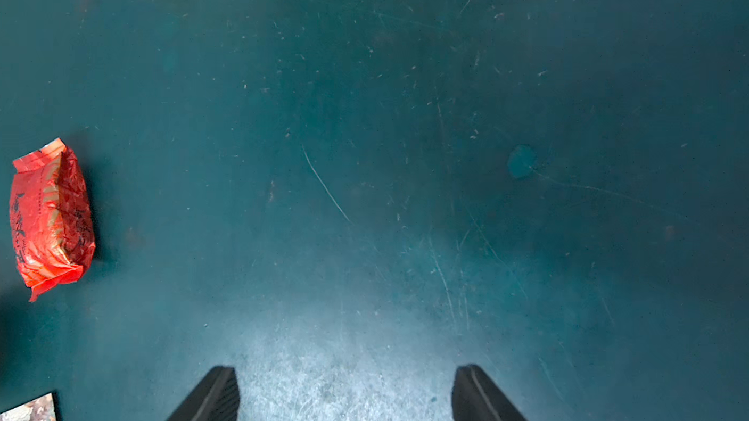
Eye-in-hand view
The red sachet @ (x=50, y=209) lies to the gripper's left.
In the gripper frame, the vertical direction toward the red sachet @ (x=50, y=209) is down.
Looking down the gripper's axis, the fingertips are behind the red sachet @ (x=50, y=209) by 14.7 cm.
